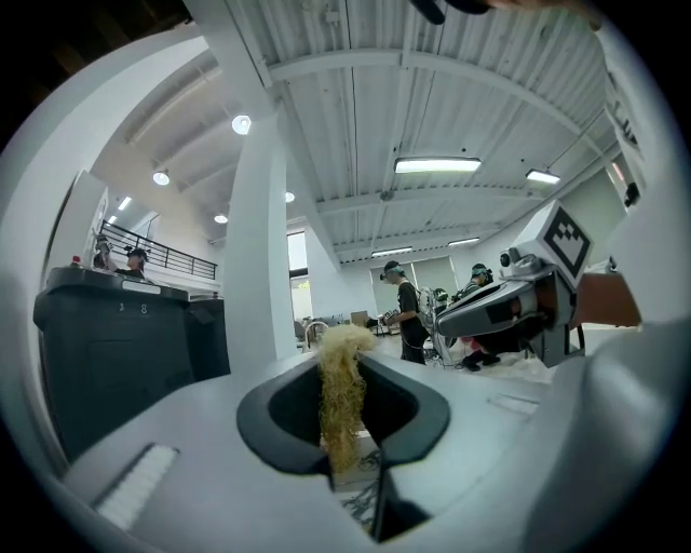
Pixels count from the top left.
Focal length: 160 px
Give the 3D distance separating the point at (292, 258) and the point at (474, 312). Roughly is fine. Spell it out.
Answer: Five hundred eighty-eight centimetres
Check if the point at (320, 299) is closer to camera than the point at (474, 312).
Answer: No
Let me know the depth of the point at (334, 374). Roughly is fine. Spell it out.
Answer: Eight centimetres
